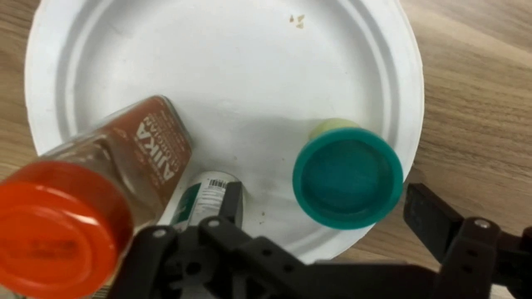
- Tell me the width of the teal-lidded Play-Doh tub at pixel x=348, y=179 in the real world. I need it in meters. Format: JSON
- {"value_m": 0.053}
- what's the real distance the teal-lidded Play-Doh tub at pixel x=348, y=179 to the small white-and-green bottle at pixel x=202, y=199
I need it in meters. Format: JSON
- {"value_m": 0.076}
